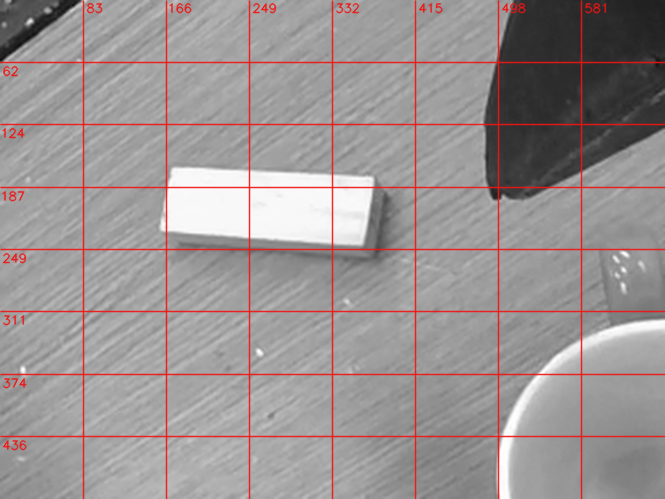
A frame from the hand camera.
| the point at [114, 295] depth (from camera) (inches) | 14.1 |
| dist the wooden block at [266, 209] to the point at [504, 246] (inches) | 3.1 |
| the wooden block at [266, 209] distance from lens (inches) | 13.2 |
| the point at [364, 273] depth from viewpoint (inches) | 13.2 |
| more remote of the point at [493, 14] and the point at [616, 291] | point at [493, 14] |
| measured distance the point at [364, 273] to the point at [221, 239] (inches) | 2.0 |
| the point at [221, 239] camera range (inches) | 13.3 |
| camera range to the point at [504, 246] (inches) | 12.8 |
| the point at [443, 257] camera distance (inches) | 12.9 |
